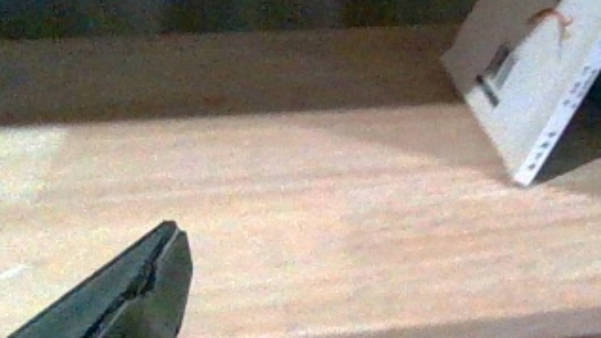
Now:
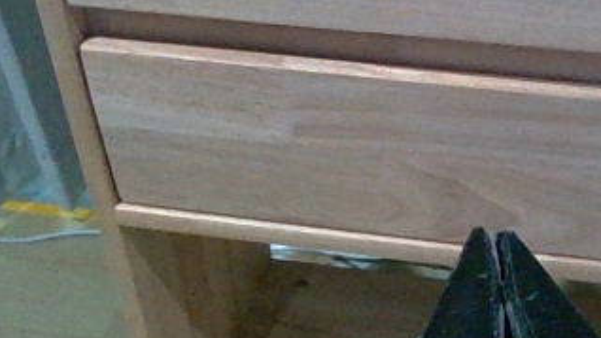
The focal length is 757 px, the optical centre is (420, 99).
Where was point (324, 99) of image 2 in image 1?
out of view
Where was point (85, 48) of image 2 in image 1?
out of view
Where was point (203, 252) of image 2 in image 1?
out of view
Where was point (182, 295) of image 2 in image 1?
out of view
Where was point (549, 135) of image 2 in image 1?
out of view
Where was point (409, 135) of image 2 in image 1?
out of view
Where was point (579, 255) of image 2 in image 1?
out of view
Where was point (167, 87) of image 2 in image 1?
out of view
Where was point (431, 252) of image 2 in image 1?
out of view
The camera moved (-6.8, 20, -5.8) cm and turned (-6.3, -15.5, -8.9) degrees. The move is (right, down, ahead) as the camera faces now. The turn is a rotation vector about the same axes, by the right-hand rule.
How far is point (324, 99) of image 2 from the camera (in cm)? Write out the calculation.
Match in image 1: out of view, so can't triangulate
Estimated depth ~ 45.7 cm
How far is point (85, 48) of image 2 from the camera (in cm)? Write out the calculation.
Match in image 1: out of view, so can't triangulate
Estimated depth ~ 46.4 cm
